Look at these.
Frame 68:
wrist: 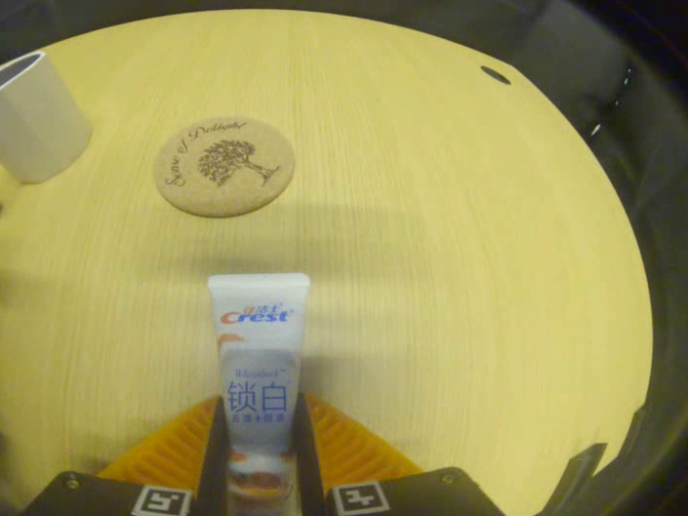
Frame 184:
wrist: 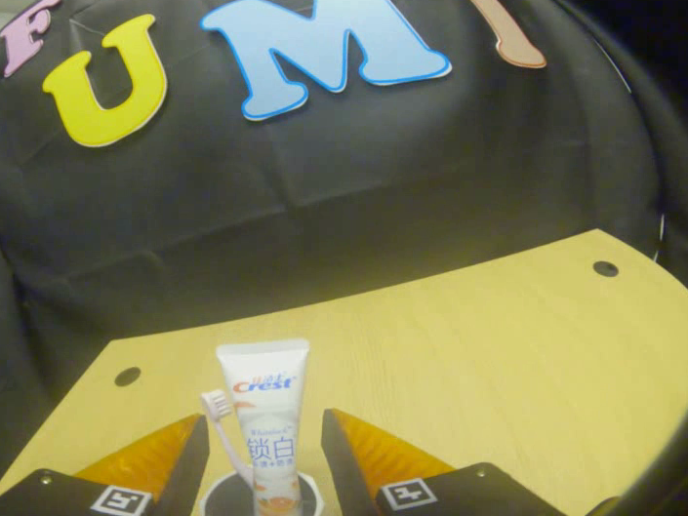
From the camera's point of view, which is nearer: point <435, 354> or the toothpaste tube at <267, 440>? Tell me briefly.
It looks like the toothpaste tube at <267, 440> is nearer.
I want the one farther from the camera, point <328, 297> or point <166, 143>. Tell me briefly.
point <328, 297>
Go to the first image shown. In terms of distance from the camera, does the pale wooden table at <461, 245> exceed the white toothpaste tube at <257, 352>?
yep
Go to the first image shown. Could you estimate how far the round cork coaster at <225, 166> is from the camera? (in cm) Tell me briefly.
The depth is 18.8 centimeters.
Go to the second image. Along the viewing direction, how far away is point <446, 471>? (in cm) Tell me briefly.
Roughly 8.4 centimeters from the viewpoint.
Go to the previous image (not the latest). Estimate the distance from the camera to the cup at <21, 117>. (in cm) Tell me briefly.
Roughly 9.7 centimeters from the viewpoint.
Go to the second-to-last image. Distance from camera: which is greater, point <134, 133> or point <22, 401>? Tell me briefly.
Point <134, 133> lies farther out.
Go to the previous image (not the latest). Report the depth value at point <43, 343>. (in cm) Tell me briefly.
Its depth is about 11.3 centimeters.
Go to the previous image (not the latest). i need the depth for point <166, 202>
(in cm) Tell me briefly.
Around 17.1 centimeters.
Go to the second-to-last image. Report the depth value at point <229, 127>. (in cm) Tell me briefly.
Its depth is about 20.5 centimeters.
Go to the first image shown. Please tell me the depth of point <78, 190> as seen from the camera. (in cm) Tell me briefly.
It's roughly 15.8 centimeters from the lens.
